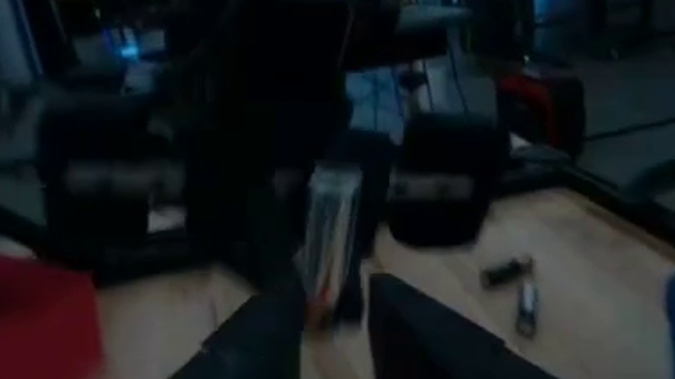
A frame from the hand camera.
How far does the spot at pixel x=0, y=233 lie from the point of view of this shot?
1.7 ft.
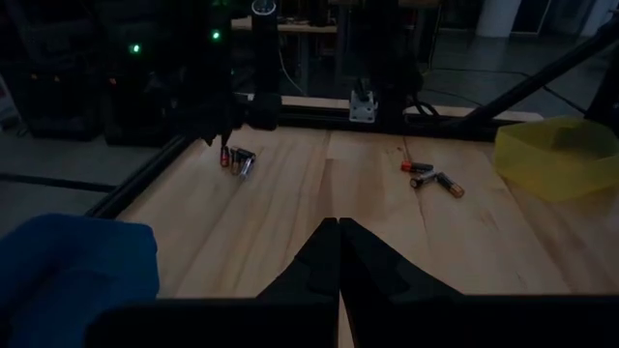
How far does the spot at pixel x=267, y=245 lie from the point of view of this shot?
1.2 ft.
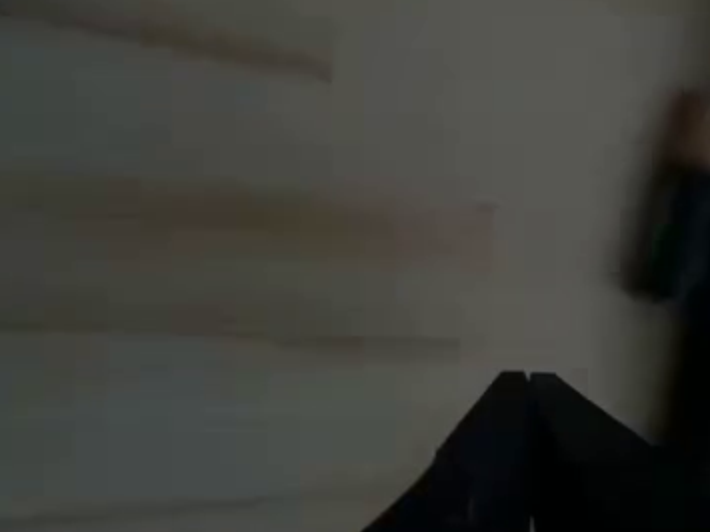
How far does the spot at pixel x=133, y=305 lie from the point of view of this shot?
0.4 ft.
